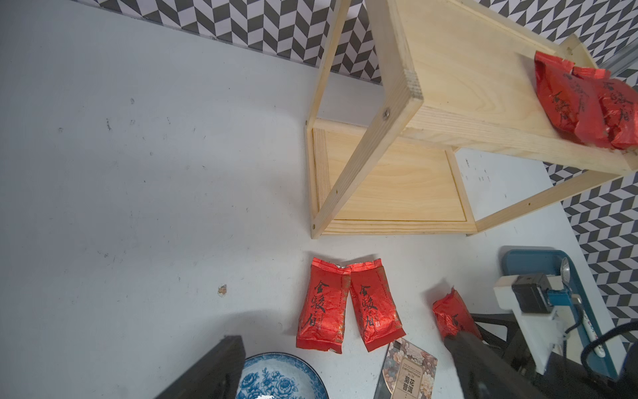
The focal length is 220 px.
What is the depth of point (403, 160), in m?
0.406
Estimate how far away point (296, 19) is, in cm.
38.0
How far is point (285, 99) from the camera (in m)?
0.385
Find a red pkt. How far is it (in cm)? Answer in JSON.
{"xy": [320, 330], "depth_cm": 26.1}
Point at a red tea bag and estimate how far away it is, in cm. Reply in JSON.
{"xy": [566, 94], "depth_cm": 21.1}
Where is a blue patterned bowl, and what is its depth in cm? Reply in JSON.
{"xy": [277, 376], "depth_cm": 23.7}
